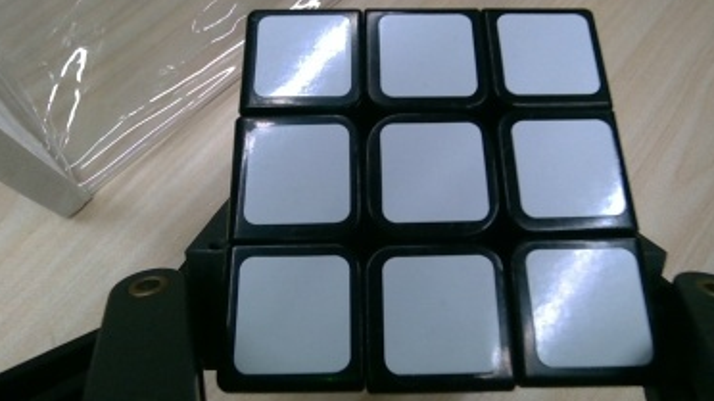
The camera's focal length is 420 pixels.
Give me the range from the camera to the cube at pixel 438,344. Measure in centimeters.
5.8cm.
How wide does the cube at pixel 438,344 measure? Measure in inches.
0.8in.
